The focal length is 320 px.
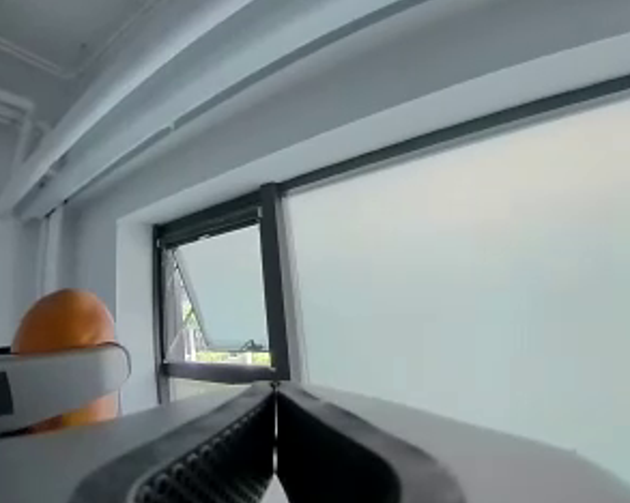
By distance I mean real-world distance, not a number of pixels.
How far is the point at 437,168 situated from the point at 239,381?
1259mm

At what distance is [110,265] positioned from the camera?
5.335 ft

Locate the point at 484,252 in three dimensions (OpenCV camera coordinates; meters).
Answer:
(0.607, 0.011, 1.122)

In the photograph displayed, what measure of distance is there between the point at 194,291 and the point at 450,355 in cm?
144.9

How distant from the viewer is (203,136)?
4.408 feet

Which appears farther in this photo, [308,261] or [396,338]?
[308,261]

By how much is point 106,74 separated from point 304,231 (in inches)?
40.14

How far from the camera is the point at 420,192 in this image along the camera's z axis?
1.239 metres

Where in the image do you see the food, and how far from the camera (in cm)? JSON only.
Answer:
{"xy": [65, 336], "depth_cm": 14.5}

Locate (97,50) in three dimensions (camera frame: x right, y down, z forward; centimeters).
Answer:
(-163.5, -152.2, 188.0)

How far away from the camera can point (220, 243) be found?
172.2 centimetres

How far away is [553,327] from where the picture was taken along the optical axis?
1.000m

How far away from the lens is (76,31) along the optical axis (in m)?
1.649

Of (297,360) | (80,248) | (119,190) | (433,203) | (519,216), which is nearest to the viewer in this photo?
(519,216)

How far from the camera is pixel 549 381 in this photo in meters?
0.989

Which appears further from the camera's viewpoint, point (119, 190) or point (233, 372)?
point (119, 190)

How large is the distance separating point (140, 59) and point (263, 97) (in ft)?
1.622

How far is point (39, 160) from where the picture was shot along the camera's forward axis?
123.5cm
